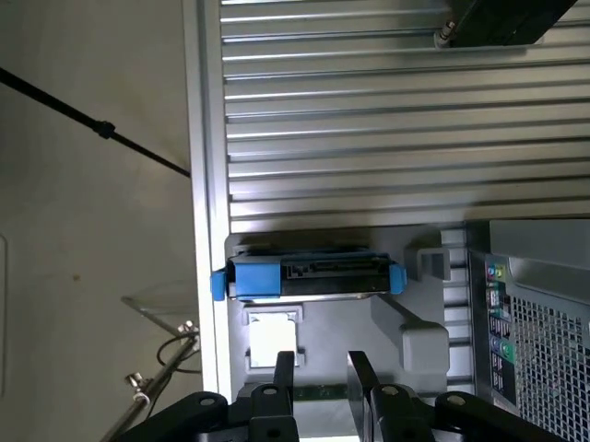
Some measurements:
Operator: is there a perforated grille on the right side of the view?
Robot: Yes, there is.
Operator: How far away from the viewer does the small bright square chip at 271,339 sit?
Robot: 13.6 in
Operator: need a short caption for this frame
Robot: A black gripper over a grey fixture holding a blue-and-black part and a bright square piece.
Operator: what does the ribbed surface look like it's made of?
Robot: It looks like metal, probably aluminium.
Operator: depth of point 521,56
Robot: 14.4 in
Operator: From where the camera stands, is point 17,131 or the spot at 308,275 closer?
Robot: The spot at 308,275
